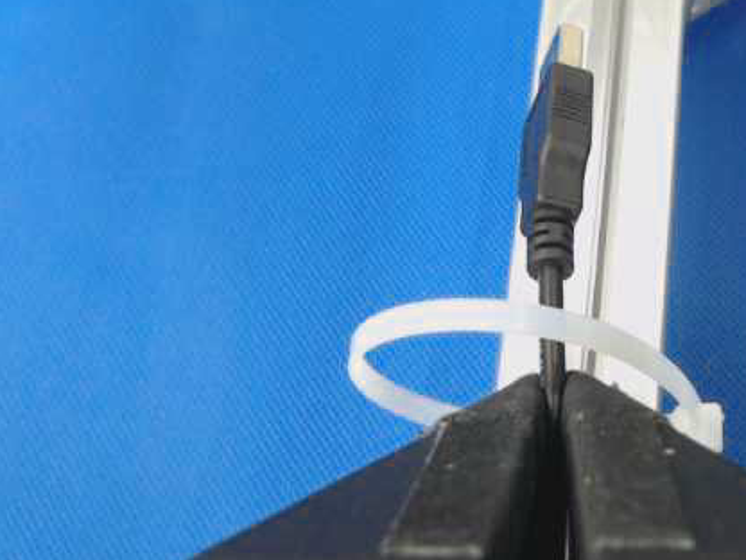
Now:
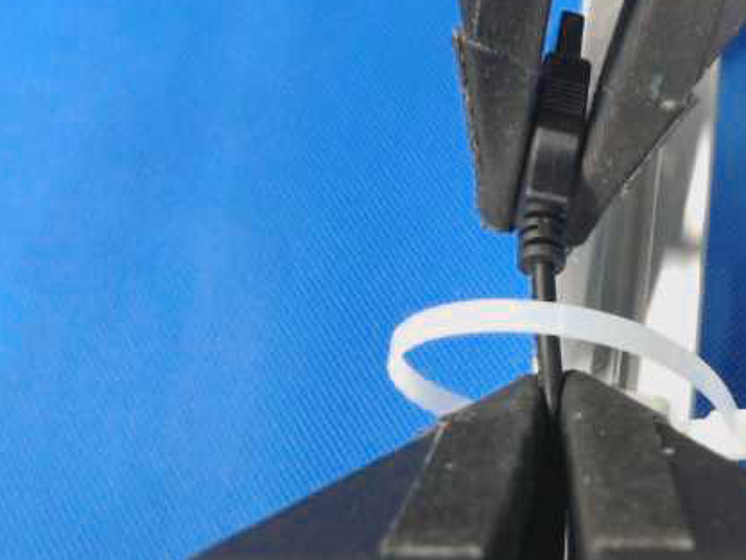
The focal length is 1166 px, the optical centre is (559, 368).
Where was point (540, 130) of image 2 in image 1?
moved
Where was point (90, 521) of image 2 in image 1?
[59, 530]
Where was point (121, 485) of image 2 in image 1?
[89, 493]
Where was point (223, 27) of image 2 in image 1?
[183, 29]
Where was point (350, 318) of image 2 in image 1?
[318, 320]
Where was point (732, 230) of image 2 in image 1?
[698, 224]
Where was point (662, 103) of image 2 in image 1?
moved
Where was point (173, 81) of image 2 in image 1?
[134, 84]
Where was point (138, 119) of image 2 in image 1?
[100, 123]
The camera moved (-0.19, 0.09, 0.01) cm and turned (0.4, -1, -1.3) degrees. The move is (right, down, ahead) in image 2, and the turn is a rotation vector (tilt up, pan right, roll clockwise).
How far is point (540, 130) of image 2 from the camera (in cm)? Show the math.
Same point in image 1: it moved, so can't triangulate
Depth by eye ≈ 15.0 cm
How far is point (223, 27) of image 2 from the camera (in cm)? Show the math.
Same point in image 1: (183, 29)
Lens distortion: small
Corrected for the turn = (183, 29) rotated by (-0.4, 1, 1.3) degrees = (214, 31)
Shift in x = 214 - 223 = -9 px, too small to triangulate
Depth by eye ≈ 27.6 cm
